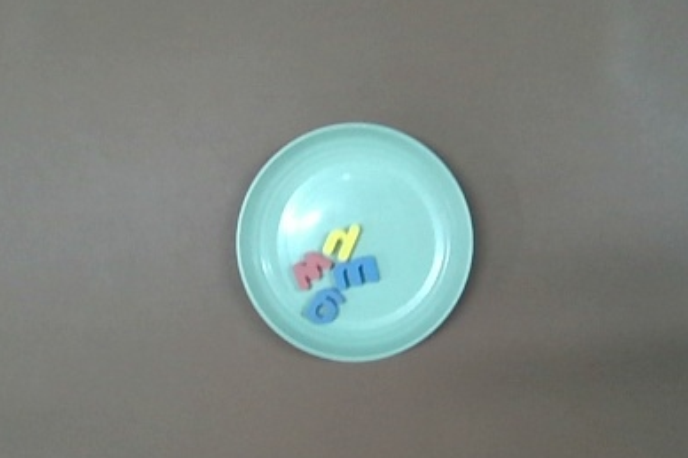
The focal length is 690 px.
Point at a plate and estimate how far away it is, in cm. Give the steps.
Location: (355, 224)
Endpoints: (271, 326), (439, 158)
Span in the image = sqrt((439 - 271)^2 + (326 - 158)^2) = 238 px
True span ≈ 20.2 cm
Depth = focal length * true span / span in the image = 690 * 20.2 / 238 = 58.6 cm
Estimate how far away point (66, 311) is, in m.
0.633
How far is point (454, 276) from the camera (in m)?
0.582
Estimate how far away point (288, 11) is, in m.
0.596
